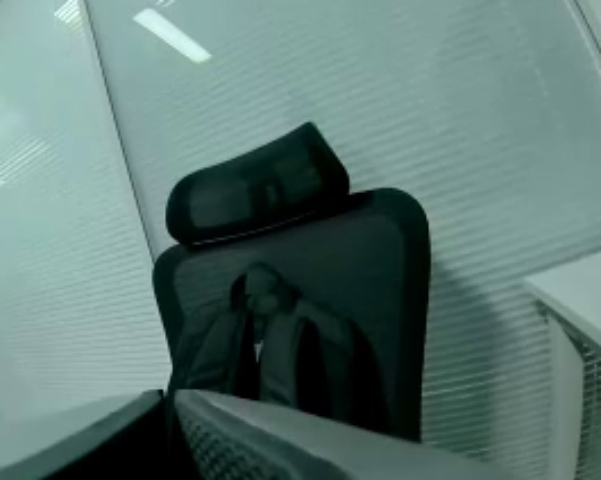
How far into the scene is point [139, 309], counting from the camera in inches?
=> Roughly 36.0in from the viewpoint.
From the camera's point of view, is the bag near [300, 345] or point [200, 336] farther away?
=> Point [200, 336] is further.
